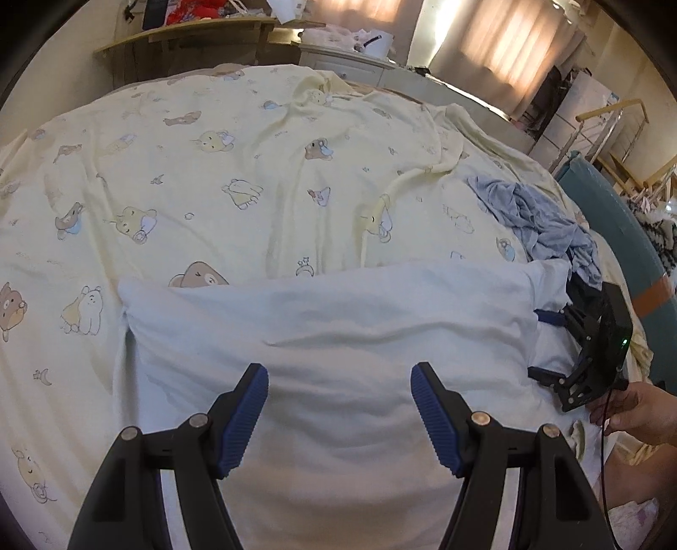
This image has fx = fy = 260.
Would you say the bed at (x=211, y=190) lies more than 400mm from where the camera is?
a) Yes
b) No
b

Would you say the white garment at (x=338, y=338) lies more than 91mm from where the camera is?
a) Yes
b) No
a

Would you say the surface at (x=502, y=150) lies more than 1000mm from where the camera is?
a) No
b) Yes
a

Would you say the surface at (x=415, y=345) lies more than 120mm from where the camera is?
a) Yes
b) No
a

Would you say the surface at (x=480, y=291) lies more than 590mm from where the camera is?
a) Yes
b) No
b

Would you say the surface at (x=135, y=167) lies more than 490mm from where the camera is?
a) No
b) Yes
a

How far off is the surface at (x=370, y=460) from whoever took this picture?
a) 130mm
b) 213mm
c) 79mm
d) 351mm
a

